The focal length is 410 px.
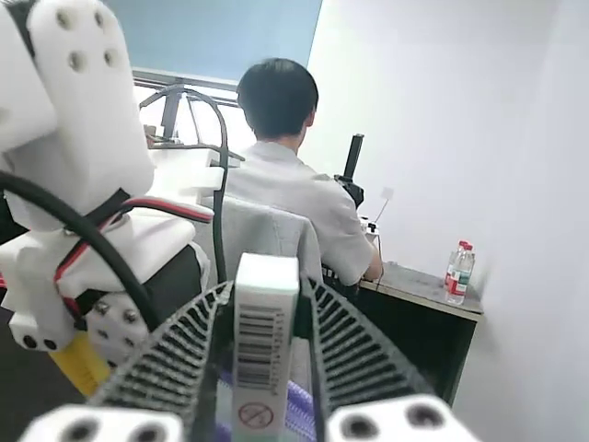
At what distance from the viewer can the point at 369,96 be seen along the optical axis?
6.309ft

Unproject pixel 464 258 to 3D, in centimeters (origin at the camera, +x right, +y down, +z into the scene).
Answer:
(63.2, 14.3, 161.1)

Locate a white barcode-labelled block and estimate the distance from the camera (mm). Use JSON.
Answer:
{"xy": [262, 350], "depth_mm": 131}

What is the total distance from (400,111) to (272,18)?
817 mm

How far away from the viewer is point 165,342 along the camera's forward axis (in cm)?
10.0

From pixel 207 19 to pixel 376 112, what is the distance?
106.7cm

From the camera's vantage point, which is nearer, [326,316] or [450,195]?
[326,316]

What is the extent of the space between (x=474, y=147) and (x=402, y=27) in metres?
0.626

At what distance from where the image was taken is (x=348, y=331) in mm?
104

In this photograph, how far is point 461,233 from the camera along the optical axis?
180.9 centimetres

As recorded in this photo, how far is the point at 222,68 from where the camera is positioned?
221.9cm

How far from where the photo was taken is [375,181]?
6.363ft

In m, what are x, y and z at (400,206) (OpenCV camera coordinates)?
(0.458, -0.067, 1.904)

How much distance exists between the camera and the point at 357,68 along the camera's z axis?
1.933 meters

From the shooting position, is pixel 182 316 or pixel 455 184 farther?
pixel 455 184

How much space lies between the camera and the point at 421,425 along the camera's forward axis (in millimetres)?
76

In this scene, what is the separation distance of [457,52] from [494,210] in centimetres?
69.2

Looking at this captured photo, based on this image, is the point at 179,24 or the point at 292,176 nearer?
the point at 292,176
